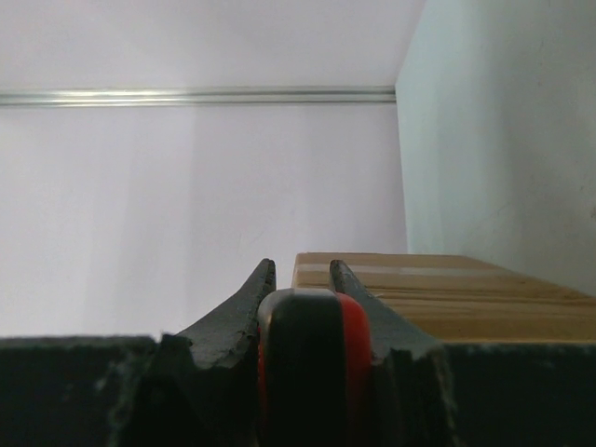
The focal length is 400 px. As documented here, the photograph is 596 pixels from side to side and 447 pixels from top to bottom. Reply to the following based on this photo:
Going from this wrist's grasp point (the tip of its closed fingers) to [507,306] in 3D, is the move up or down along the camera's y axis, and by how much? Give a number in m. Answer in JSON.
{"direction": "down", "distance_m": 0.037}

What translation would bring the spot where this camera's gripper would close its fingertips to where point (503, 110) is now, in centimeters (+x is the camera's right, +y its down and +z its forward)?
(20.1, -13.0, 24.1)

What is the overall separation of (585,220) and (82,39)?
825 millimetres

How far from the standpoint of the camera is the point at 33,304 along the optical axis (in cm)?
80.4

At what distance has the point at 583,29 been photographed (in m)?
0.275

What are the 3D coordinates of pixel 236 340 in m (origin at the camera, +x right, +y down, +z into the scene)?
(-0.012, 0.023, 0.080)

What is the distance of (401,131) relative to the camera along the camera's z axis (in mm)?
810

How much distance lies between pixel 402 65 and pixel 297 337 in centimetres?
82.8

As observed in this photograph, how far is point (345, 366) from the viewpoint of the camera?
0.222 feet

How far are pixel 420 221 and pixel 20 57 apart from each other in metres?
0.818

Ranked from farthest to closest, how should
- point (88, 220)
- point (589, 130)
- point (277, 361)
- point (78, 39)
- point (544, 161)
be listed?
point (88, 220) → point (78, 39) → point (544, 161) → point (589, 130) → point (277, 361)

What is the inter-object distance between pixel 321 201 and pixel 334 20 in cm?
34.8

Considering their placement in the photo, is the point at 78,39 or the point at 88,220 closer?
the point at 78,39

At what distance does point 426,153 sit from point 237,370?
62.9 centimetres

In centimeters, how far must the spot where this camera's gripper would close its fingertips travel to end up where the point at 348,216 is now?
70.8

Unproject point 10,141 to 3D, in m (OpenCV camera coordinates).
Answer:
(-0.634, -0.182, 0.889)

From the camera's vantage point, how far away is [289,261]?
82.7 cm

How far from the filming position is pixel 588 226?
271 millimetres

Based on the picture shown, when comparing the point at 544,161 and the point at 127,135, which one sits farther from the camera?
the point at 127,135

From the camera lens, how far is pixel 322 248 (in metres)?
0.833

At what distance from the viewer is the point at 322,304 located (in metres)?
0.072

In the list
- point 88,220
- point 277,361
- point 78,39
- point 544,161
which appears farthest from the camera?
point 88,220

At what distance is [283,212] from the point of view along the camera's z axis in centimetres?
85.2

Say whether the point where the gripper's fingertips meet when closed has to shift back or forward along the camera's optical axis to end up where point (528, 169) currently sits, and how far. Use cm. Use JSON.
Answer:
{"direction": "forward", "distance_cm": 19.6}

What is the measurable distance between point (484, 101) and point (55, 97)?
2.879 ft

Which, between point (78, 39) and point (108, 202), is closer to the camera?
point (78, 39)

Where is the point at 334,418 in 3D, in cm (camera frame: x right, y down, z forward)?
(0.6, 3.3, 6.7)
